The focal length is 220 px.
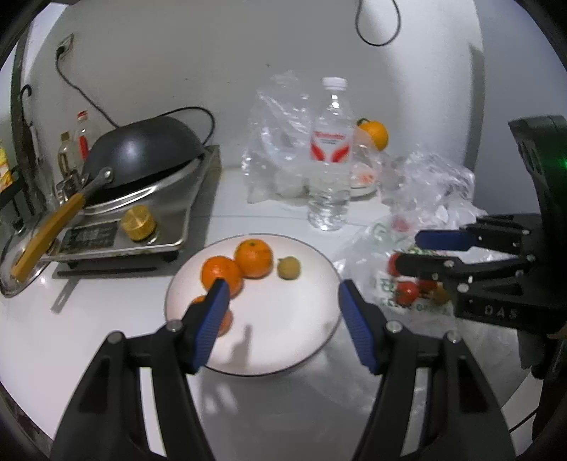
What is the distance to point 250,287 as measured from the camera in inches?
9.19

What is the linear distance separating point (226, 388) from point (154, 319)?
11.6 cm

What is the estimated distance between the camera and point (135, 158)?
295 mm

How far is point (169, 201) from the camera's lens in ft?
0.865

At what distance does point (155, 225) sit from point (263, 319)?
0.160 meters

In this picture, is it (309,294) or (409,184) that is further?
(409,184)

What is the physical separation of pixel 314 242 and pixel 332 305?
13.4 centimetres

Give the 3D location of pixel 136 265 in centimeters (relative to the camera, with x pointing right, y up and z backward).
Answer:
(-20.6, -5.1, -25.5)

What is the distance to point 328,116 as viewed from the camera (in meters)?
0.250

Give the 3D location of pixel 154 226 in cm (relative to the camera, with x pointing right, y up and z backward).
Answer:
(-14.7, 0.3, -22.1)

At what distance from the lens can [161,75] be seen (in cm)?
42.7

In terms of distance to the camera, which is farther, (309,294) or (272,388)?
(309,294)

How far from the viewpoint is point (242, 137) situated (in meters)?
0.574

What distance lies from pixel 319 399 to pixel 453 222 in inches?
11.95

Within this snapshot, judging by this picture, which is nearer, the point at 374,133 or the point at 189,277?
the point at 189,277

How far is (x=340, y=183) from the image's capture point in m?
0.295

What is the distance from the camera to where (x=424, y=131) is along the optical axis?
1.969 ft

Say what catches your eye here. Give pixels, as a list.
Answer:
- glass pot lid [21,255]
